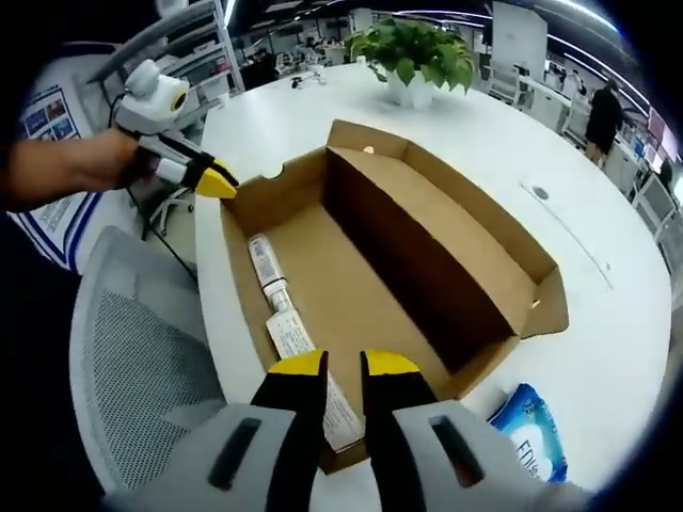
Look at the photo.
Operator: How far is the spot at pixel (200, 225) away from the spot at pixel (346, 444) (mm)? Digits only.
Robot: 401
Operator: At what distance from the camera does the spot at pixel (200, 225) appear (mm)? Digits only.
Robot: 353
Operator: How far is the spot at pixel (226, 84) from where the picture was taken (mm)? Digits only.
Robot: 1502
